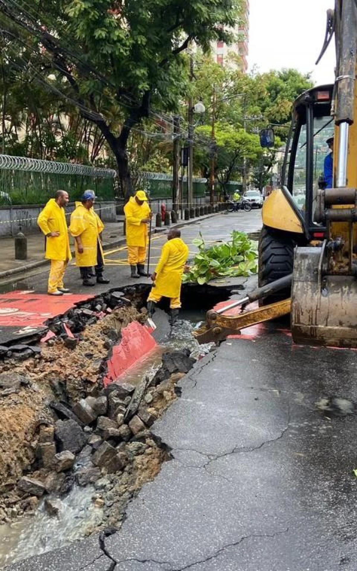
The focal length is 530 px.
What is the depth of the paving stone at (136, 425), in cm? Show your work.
Opposite edges: (133, 416), (142, 431)
Real span ≈ 14.2 cm
Span in pixels = √((142 - 133)² + (431 - 416)²) = 17 px
Depth = focal length × real span / span in pixels = 530 × 14.2 / 17 = 442.7 cm
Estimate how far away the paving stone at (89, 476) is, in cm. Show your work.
Opposite edges: (74, 480), (100, 471)
Real span ≈ 19.6 cm
Span in pixels = √((100 - 74)² + (480 - 471)²) = 28 px
Depth = focal length × real span / span in pixels = 530 × 19.6 / 28 = 371.0 cm
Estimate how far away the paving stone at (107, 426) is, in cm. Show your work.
Opposite edges: (106, 416), (106, 439)
Real span ≈ 19.6 cm
Span in pixels = 439 - 416 = 23 px
Depth = focal length × real span / span in pixels = 530 × 19.6 / 23 = 451.7 cm
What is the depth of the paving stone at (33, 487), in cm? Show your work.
Opposite edges: (17, 482), (45, 491)
Real span ≈ 20.6 cm
Span in pixels = √((45 - 17)² + (491 - 482)²) = 29 px
Depth = focal length × real span / span in pixels = 530 × 20.6 / 29 = 376.5 cm
